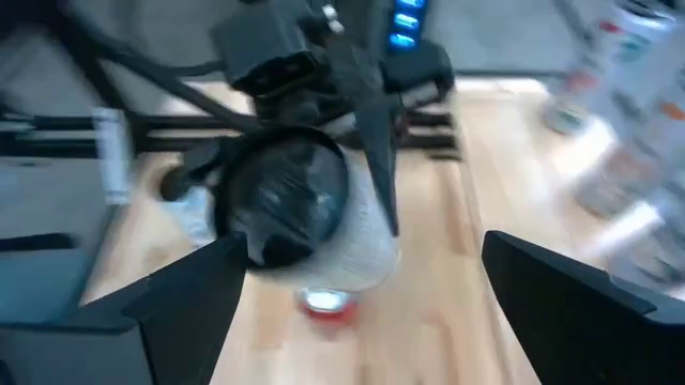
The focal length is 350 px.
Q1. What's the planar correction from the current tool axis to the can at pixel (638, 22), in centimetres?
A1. 26.4 right / 8.7 up

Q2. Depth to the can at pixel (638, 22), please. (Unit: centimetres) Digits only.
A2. 31.7

